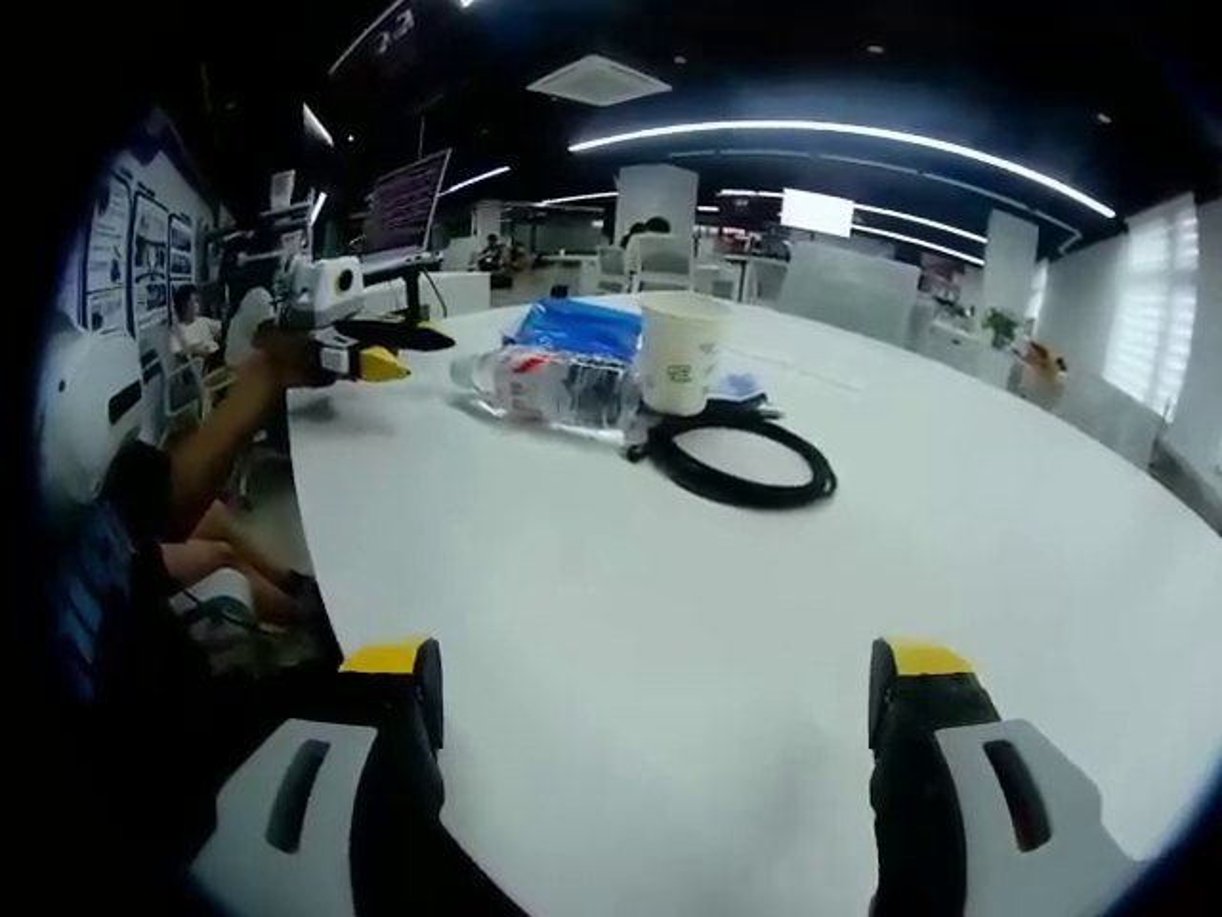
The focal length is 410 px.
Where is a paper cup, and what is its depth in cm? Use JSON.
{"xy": [684, 323], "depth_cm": 26.8}
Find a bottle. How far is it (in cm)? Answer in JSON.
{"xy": [524, 383], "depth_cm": 30.2}
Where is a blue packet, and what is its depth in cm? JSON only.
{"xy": [569, 325], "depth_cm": 37.8}
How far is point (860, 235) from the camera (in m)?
3.650
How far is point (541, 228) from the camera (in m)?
4.661
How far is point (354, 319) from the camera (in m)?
0.321
